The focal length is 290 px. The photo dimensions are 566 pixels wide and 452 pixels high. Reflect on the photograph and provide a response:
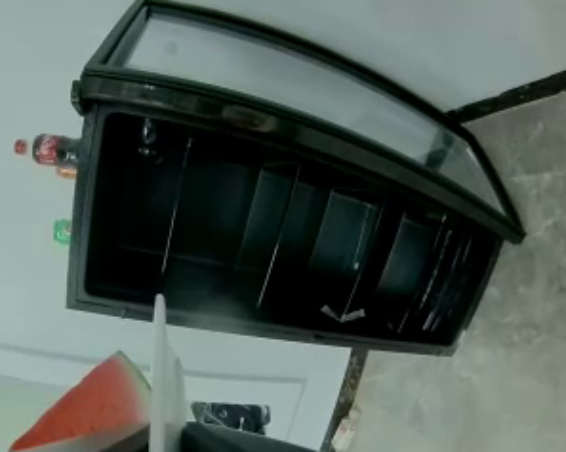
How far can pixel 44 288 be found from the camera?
64.8 cm

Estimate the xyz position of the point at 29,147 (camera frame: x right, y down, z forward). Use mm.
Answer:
(-481, -187, 431)

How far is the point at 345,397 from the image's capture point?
1150mm

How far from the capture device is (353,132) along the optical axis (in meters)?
0.52

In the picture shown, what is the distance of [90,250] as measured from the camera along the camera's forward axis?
0.43 meters

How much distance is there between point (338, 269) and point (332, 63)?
24.10 inches

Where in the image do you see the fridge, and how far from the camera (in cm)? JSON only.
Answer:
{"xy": [283, 241], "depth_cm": 90.1}

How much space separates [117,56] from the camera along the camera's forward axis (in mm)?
397

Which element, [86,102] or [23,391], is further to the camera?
[23,391]

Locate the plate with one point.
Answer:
(159, 428)

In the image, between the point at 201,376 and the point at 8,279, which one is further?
the point at 201,376

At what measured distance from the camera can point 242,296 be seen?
0.67m

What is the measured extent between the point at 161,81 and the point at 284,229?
0.59 metres

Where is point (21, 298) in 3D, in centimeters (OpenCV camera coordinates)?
(-77.9, 19.4, 61.3)

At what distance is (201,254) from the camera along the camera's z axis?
0.81 m

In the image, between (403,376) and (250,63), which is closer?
(250,63)

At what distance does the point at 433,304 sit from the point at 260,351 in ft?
1.92

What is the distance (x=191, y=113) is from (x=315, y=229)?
1.927 ft

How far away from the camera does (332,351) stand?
1.11 metres
